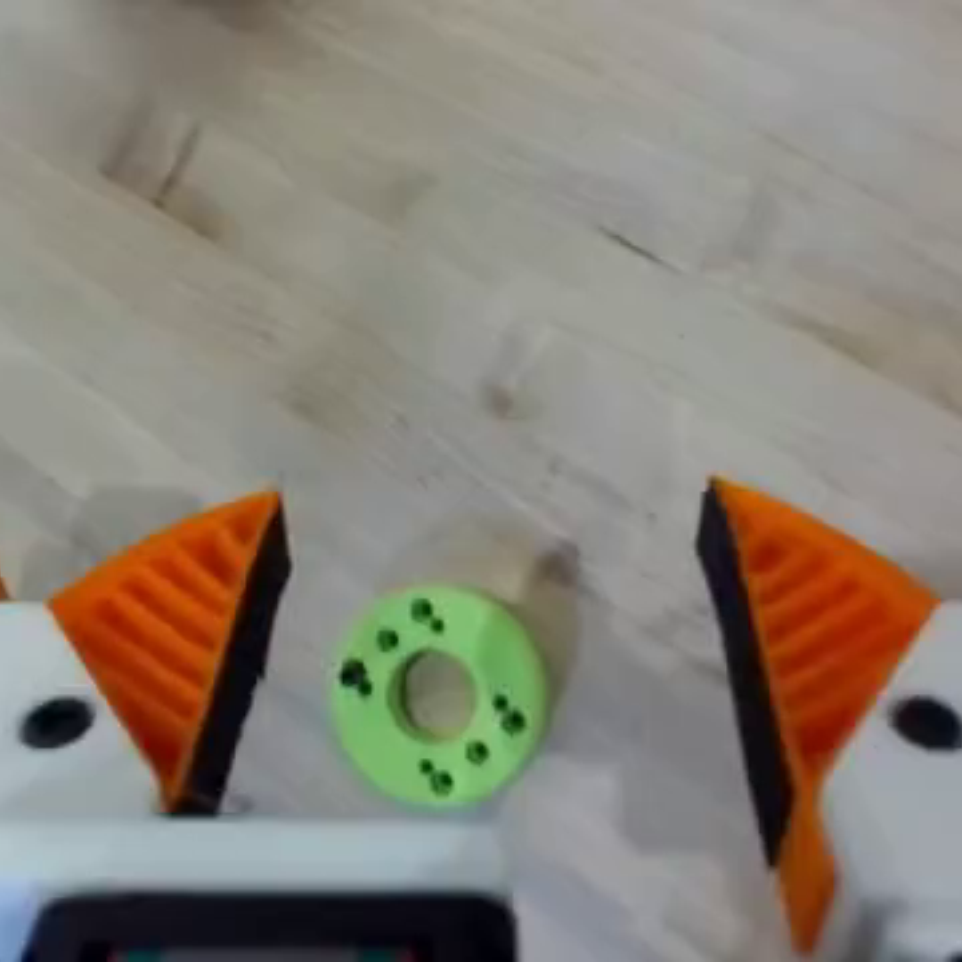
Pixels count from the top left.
(1) Does the green disc at (428, 770) measure less than 4.3 cm from side to side? Yes or no?
Solution: no
